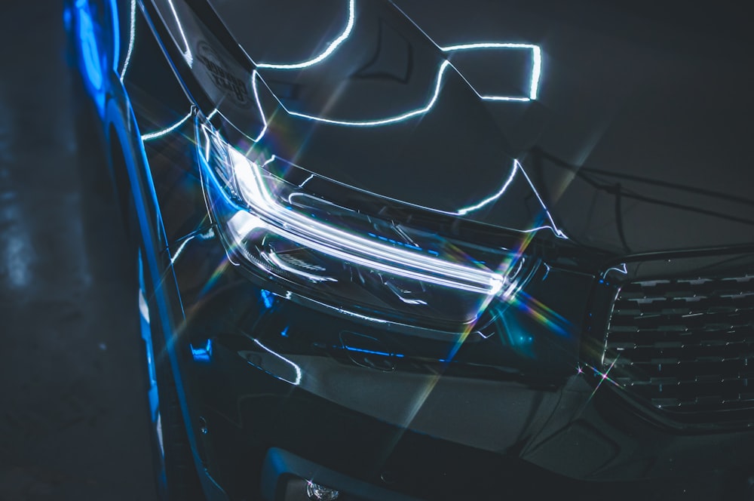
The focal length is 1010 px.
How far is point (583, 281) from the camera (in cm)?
167.8
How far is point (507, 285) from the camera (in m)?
1.675
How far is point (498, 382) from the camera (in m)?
1.652
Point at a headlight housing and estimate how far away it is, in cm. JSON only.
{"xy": [347, 245], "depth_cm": 169.7}
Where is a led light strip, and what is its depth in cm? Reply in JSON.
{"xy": [345, 240], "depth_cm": 169.7}
